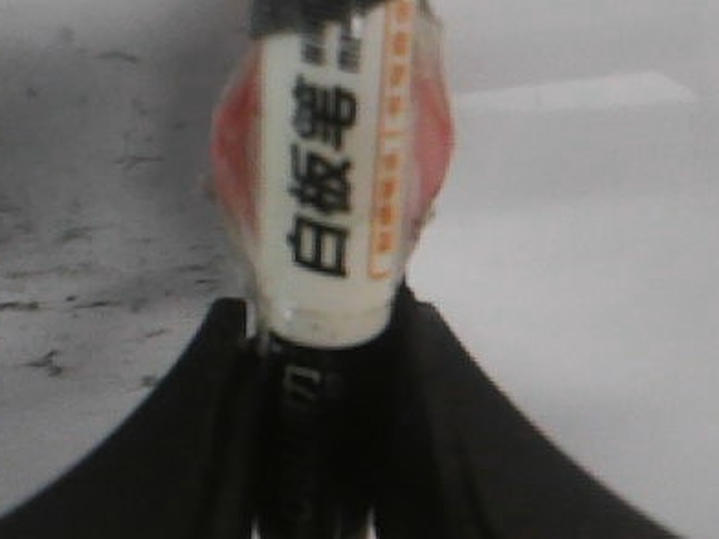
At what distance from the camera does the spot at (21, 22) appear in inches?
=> 4.5
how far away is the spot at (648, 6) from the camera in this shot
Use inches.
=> 4.7
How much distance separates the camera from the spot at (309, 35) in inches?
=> 3.4
